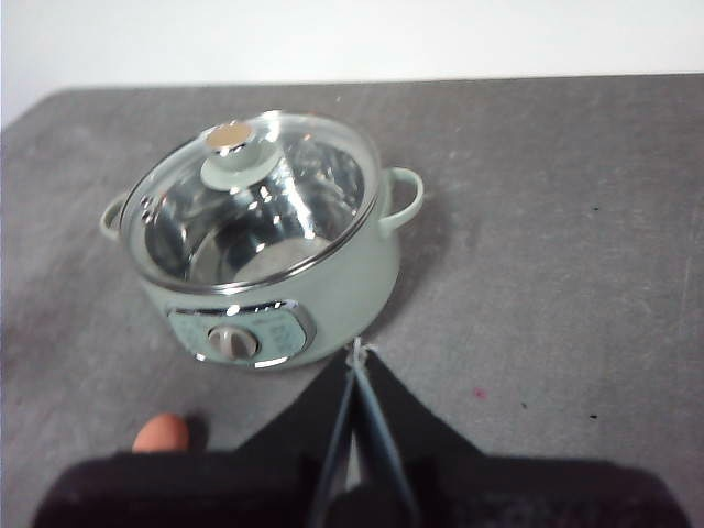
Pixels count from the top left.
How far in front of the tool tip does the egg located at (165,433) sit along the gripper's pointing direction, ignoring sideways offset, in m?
0.218 meters from the fingertips.
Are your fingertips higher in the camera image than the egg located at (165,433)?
Yep.
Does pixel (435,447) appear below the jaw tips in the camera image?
Yep.
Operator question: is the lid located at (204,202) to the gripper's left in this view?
Yep.
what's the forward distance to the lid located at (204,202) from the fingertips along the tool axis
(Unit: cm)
Around 39.7 centimeters forward.
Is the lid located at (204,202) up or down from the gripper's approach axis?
Move the gripper down.
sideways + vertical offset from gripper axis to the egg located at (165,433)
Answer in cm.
Move the gripper 16.1 centimeters left and 20.9 centimeters down.
